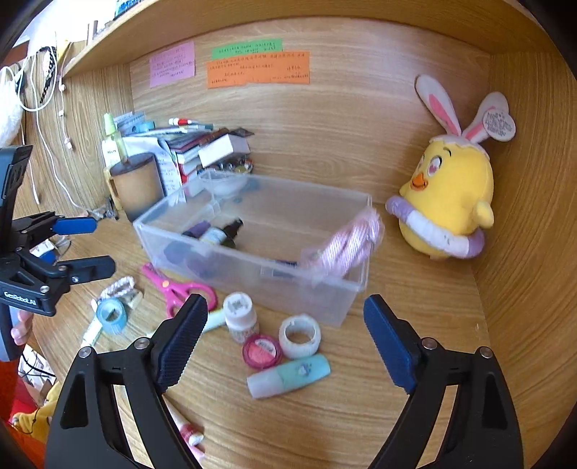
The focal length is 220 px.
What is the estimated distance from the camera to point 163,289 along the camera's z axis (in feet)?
0.779

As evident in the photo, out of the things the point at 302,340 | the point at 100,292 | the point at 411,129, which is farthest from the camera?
the point at 411,129

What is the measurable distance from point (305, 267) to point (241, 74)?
378 millimetres

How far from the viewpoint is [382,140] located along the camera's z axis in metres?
0.332

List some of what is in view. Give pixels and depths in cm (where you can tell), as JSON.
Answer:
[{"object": "clear bin", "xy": [346, 285]}, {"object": "white tape roll", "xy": [299, 336], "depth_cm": 20.7}]

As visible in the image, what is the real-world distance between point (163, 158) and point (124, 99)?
28.8 centimetres

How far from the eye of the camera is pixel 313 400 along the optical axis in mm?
154

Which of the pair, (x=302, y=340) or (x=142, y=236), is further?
(x=142, y=236)

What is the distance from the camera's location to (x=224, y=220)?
0.357 m

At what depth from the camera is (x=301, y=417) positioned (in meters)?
0.142

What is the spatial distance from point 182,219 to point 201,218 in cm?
4.2

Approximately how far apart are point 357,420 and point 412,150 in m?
0.395

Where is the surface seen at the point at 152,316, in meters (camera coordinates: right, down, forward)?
(-0.152, 0.090, 0.214)

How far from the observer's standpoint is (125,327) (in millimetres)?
198

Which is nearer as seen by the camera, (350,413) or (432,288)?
(350,413)

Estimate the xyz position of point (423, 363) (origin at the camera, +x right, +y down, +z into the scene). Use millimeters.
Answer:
(50, 44, 59)

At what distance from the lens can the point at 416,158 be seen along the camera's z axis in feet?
1.071

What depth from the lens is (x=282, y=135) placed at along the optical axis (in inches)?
15.25
